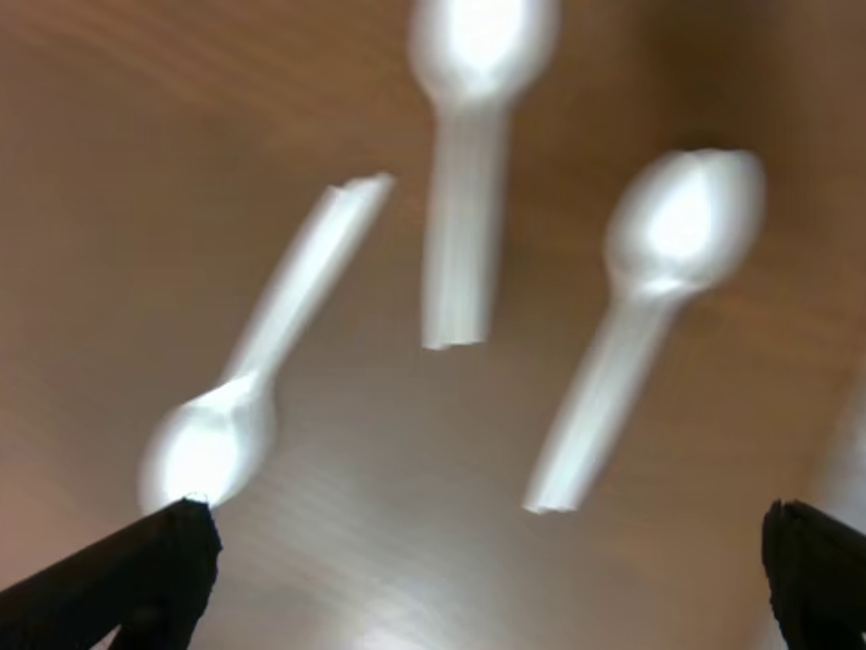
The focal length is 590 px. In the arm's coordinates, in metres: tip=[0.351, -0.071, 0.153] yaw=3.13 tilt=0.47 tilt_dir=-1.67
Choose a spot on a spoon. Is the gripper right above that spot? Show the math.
Spoon: at (682, 228)
Spot straight below the gripper: (464, 407)
Error right in the image ≈ 0.093 m
Error up in the image ≈ 0.079 m
Image right, in the arm's axes = (cos(yaw), sin(yaw)) = (cos(3.13), sin(3.13)) = (-1.000, 0.012)
Image up, in the arm's axes = (-sin(yaw), cos(yaw)) = (-0.012, -1.000)
Move = error right × image right + error up × image up = 0.093 × (-1.000, 0.012) + 0.079 × (-0.012, -1.000) = (-0.094, -0.078) m
New position = tip + move = (0.351, -0.071) + (-0.094, -0.078) = (0.257, -0.149) m
Length of the move = √((-0.094)² + (-0.078)²) = 0.122 m
Lined up (within 0.02 m)? 0.122 ≥ 0.02, so no
